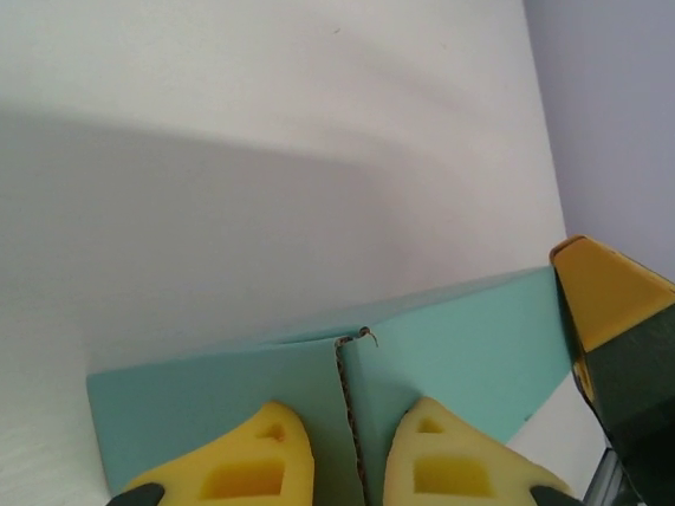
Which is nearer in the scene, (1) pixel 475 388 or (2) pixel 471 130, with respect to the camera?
(1) pixel 475 388

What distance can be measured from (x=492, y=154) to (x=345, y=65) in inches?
8.81

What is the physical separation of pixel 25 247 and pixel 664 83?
745 mm

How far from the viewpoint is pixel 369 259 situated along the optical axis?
26.0 centimetres

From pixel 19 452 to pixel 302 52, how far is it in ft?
0.685

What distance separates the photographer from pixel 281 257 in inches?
8.23

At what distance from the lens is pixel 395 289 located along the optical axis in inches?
10.88

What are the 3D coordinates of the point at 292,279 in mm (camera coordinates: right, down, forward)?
(-20, 12, 212)

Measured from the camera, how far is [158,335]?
15.9 cm

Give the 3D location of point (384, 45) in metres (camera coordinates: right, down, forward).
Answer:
(0.032, -0.140, 0.313)

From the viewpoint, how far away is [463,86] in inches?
16.23

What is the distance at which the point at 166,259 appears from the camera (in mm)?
165

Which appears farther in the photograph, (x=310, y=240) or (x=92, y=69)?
(x=310, y=240)

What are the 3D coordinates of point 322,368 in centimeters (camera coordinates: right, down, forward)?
(-0.3, 2.0, 7.9)

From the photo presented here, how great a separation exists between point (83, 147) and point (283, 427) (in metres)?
0.118

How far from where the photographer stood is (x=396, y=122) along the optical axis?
0.309 meters

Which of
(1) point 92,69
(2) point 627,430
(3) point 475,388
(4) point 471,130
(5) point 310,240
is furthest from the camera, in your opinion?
(4) point 471,130

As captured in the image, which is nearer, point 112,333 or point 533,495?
point 533,495

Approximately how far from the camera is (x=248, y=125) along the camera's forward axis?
20.6cm

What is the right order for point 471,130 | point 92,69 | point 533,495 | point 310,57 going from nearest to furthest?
point 533,495, point 92,69, point 310,57, point 471,130

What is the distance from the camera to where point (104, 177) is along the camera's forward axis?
153mm

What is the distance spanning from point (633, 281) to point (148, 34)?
0.209 meters

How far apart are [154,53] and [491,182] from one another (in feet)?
1.086
